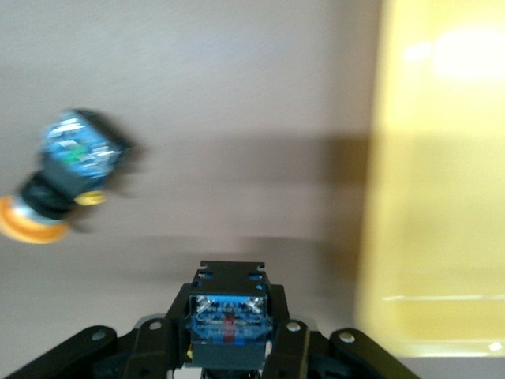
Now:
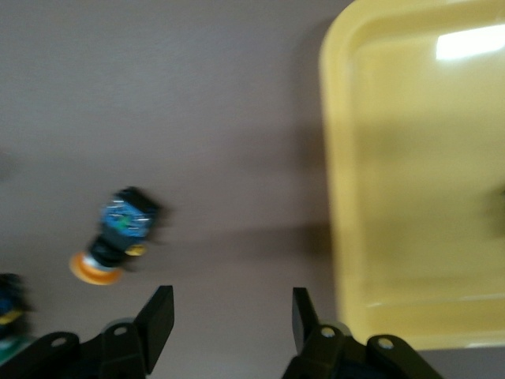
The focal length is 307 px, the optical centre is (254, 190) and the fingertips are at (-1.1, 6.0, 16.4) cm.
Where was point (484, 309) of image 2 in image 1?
out of view
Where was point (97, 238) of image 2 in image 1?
[34, 176]
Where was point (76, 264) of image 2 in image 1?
[1, 213]
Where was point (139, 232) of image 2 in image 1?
[98, 170]
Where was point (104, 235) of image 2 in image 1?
[45, 171]
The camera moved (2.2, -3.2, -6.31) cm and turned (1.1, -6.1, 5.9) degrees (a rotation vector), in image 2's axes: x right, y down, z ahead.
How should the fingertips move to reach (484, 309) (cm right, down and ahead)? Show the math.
Same point in image 1: out of view, so can't triangulate
Depth by eye ≈ 25.5 cm
Right of the camera ≈ 19.4 cm
Down from the camera ≈ 10.0 cm
Offset = (right, down, depth) - fingertips = (19.4, 10.0, 25.5) - (-1.1, 6.0, 16.4) = (20.5, 4.0, 9.1) cm
Between the fingers? no
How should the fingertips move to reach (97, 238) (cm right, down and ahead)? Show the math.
Same point in image 1: (34, 176)
Lens distortion: small
Without the rotation = (34, 176) rotated by (-1.1, 6.1, -5.9) degrees = (80, 202)
Shift in y = 202 - 238 = -36 px
Pixels from centre = 202 - 190 = 12 px
Depth = (focal length × move down - pixels from centre × move ahead) / shift = (307 × (-3.2) - 12 × (-6.31)) / (-36) = (-982.4 - (-75.72)) / (-36) = -906.68 / (-36) = 25.2 cm
Right of the camera = (x - centre x) × depth / focal length = (97 - 254) × 25.2 / 307 = -12.9 cm
Down from the camera = (y - centre y) × depth / focal length = (238 - 190) × 25.2 / 307 = 3.9 cm
Offset = (right, down, depth) - fingertips = (-12.9, 3.9, 25.2) - (-1.1, 6.0, 16.4) = (-11.8, -2.1, 8.8) cm
Between the fingers? no
